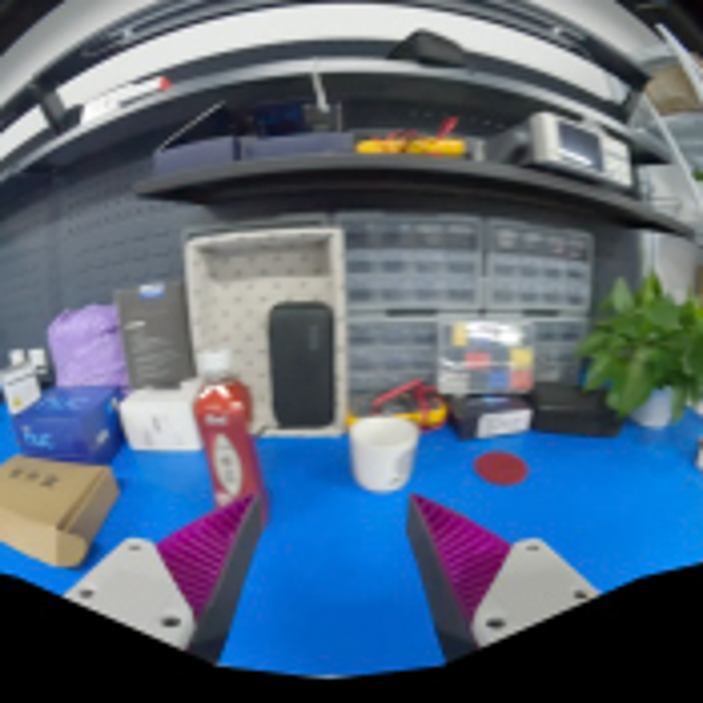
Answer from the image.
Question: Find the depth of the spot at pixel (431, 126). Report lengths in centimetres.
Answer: Approx. 69.6 centimetres.

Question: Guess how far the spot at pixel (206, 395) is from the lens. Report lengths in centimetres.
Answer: Approx. 32.9 centimetres.

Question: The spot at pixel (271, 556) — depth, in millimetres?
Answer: Approx. 338 millimetres.

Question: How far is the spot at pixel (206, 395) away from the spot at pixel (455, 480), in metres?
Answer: Approx. 0.360 metres.

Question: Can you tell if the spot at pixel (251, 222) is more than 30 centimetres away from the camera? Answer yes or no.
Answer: Yes.

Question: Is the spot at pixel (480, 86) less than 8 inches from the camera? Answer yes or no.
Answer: No.

